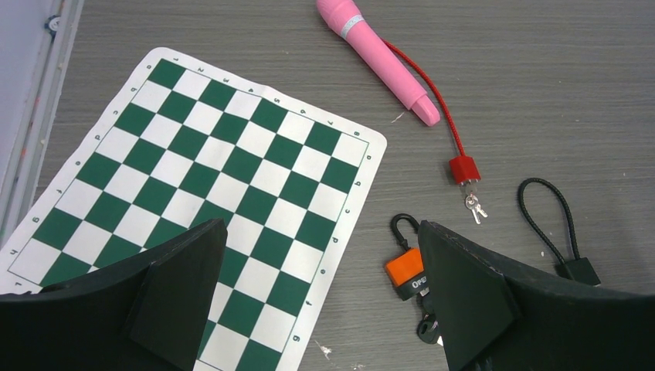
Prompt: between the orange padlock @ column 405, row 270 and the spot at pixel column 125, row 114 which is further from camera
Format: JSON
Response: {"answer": "spot at pixel column 125, row 114"}

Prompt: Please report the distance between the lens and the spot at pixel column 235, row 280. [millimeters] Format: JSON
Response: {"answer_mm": 356}

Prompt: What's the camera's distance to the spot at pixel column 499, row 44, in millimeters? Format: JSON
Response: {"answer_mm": 493}

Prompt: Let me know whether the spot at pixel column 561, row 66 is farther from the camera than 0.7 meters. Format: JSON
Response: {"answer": false}

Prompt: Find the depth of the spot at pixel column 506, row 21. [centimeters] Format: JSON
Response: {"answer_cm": 51.0}

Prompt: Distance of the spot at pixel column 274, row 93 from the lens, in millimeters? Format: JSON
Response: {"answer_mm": 434}

